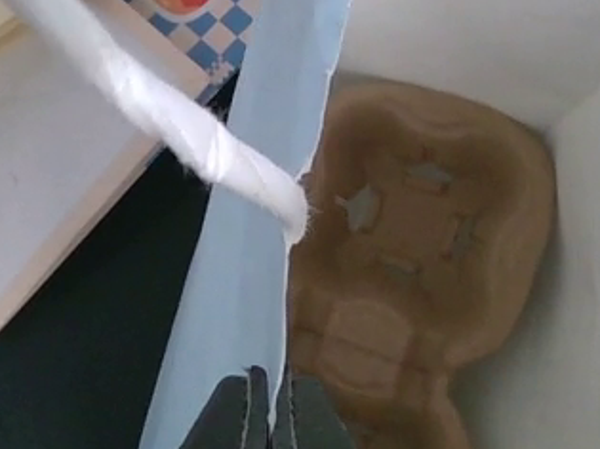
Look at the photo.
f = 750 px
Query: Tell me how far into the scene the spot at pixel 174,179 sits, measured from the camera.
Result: around 358mm
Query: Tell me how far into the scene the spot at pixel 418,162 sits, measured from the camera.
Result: around 301mm
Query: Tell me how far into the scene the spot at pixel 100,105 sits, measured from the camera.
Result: around 316mm
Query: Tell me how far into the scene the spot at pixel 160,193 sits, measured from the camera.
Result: around 356mm
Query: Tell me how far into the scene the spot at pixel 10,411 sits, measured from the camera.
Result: around 329mm
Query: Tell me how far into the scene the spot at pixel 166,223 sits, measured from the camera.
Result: around 354mm
